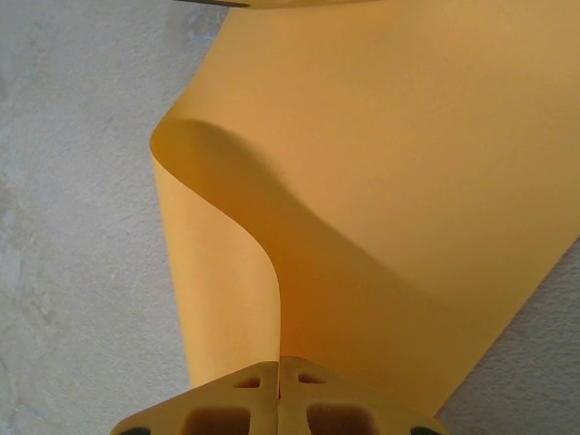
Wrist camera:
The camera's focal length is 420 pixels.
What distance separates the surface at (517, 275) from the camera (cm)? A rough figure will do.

8 centimetres

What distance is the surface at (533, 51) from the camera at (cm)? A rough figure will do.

8 centimetres

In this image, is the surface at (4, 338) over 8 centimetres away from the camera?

Yes

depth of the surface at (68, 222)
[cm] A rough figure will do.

15 centimetres

